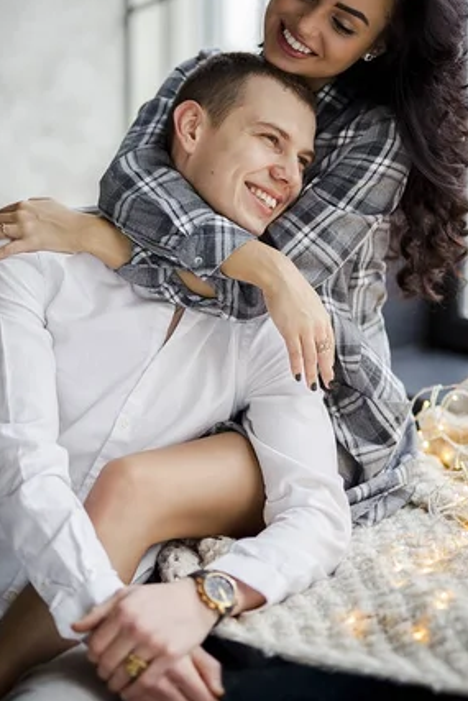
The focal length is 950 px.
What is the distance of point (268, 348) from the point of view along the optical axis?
4.99ft

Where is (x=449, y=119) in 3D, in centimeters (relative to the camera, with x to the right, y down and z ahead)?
(37, -40, 162)

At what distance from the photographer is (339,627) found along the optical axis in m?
1.18

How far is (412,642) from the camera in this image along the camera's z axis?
1.13 metres

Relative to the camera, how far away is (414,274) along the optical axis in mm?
1839

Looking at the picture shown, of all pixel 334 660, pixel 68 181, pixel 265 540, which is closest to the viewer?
pixel 334 660

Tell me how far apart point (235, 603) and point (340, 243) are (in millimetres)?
613

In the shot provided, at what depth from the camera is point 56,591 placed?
118 centimetres

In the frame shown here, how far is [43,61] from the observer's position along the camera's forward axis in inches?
155

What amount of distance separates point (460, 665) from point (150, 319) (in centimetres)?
70

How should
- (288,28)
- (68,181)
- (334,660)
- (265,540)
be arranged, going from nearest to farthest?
(334,660) → (265,540) → (288,28) → (68,181)

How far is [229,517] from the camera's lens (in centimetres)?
147

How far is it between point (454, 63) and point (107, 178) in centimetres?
63

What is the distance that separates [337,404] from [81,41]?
9.46 feet

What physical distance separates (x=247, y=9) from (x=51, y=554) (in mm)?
2445

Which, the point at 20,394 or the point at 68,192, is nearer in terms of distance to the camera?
the point at 20,394

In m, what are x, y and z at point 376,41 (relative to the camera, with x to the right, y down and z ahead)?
(0.25, -0.54, 1.63)

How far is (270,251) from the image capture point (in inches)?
54.7

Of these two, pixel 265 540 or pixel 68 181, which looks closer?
pixel 265 540

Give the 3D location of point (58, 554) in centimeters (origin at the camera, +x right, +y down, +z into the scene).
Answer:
(-22, 25, 118)

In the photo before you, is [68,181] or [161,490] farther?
[68,181]

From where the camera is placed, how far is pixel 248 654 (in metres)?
1.13

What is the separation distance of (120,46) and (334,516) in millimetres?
3175
